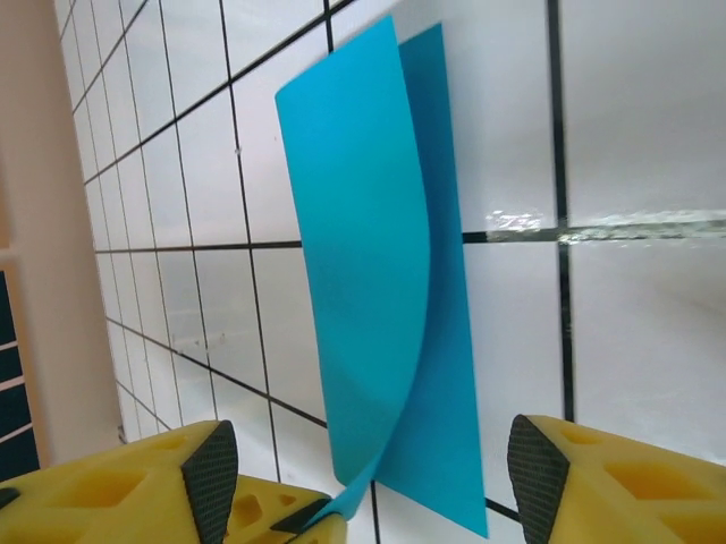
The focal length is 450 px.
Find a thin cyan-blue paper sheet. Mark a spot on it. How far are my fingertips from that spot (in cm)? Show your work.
Where the fingertips would meet: pixel (372, 442), depth ≈ 9.3 cm
Thin cyan-blue paper sheet: pixel (364, 118), depth ≈ 18.3 cm
Ahead = object depth − fingertip depth = 18.3 − 9.3 = 9.0 cm
Right of the fingertips ≈ -0.1 cm
Down from the fingertips ≈ -9.9 cm
Straight-line distance = √(ahead² + right² + down²) = √(9.0² + (-0.1)² + (-9.9)²) = 13.4 cm
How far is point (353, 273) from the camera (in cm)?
20.6
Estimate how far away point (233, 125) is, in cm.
27.5
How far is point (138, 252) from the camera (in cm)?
48.1
